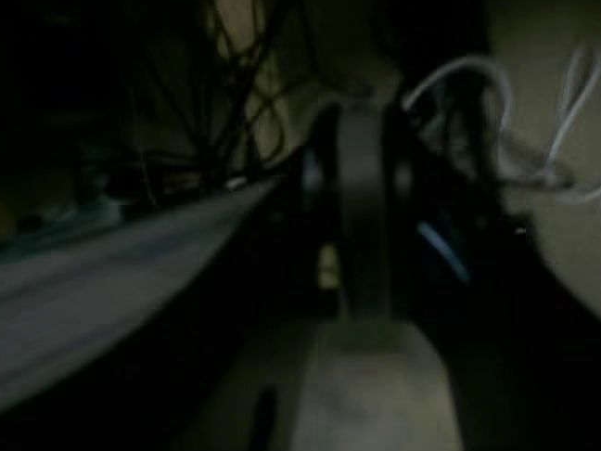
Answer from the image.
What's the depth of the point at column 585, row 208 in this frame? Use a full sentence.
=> The distance between the camera and the point at column 585, row 208 comes out to 609 mm.
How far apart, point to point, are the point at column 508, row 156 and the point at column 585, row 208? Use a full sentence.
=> The distance of the point at column 508, row 156 from the point at column 585, row 208 is about 119 mm.
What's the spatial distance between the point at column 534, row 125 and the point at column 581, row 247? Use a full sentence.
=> The real-world distance between the point at column 534, row 125 and the point at column 581, row 247 is approximately 173 mm.
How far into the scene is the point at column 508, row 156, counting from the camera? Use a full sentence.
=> The camera sees the point at column 508, row 156 at a depth of 636 mm.
